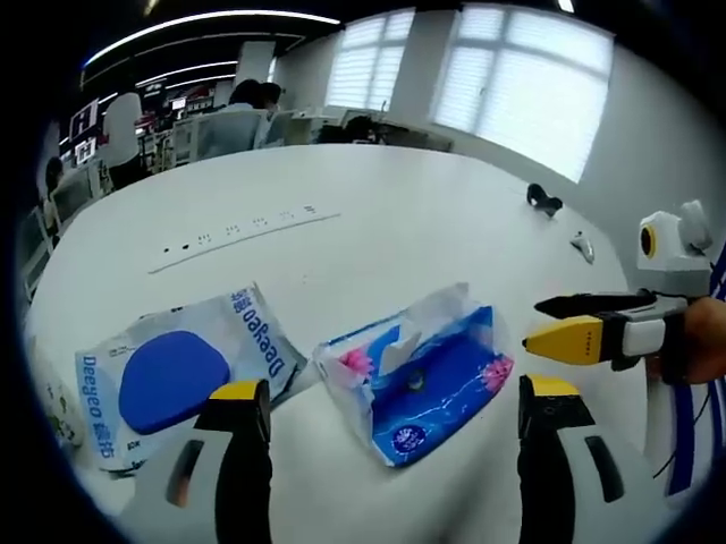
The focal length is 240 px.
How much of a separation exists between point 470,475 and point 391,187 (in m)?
0.518

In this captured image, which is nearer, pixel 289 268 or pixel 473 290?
pixel 289 268

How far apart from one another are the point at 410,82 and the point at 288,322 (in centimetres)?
316.0

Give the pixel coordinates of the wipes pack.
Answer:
(182, 368)

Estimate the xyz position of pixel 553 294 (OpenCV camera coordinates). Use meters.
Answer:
(0.262, 0.023, 0.312)

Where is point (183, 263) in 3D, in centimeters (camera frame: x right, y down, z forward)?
(-24.0, -1.9, 20.9)

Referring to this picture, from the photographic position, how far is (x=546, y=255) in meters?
0.420

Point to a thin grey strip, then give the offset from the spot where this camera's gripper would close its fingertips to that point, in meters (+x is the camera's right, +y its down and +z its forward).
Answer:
(242, 226), offset (-0.198, -0.125, 0.162)

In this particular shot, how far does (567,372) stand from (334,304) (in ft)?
0.871

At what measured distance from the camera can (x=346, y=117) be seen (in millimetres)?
2288

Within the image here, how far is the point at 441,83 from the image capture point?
1.939m

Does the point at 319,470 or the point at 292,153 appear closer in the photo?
the point at 319,470

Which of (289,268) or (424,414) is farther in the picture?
(289,268)

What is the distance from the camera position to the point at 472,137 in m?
2.019

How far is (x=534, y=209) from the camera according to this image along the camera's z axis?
729mm

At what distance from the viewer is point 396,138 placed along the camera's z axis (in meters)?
2.334

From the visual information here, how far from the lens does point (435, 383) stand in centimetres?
15.8

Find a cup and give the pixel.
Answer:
(53, 399)

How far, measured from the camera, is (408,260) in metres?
0.296

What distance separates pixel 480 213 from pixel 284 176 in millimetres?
446

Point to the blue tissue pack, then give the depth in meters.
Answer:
[418, 371], 0.156 meters

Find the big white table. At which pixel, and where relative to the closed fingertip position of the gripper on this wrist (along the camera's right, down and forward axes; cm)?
(373, 228), offset (-1.5, -12.4, 21.8)
